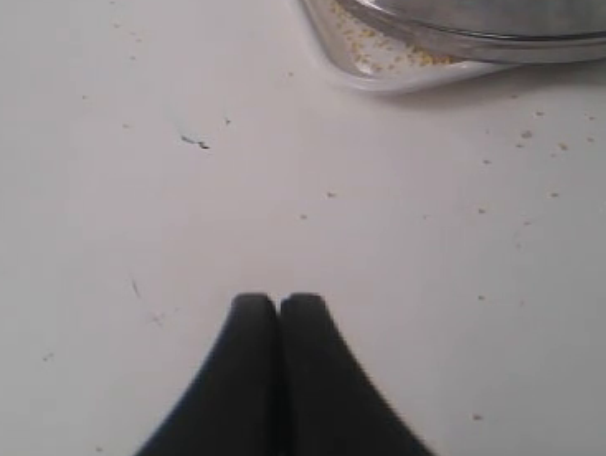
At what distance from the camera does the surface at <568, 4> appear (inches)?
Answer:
11.4 inches
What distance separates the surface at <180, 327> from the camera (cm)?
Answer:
26.8 centimetres
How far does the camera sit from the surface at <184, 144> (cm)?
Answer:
32.3 centimetres
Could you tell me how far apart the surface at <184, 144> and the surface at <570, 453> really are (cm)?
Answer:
17.6 centimetres
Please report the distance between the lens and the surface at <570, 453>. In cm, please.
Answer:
23.4 centimetres
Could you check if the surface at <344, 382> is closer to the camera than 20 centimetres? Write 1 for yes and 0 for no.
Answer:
1
